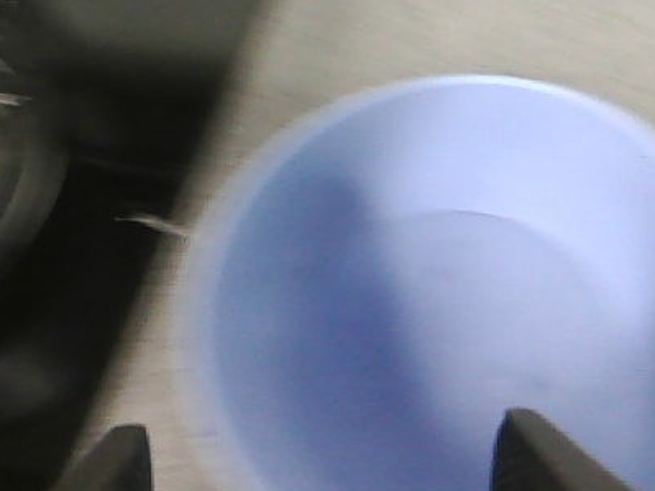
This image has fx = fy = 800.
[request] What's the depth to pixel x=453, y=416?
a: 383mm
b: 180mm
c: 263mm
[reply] c: 263mm
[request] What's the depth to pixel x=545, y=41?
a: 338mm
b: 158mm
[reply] a: 338mm
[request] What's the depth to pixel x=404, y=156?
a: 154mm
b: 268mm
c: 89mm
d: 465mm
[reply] b: 268mm
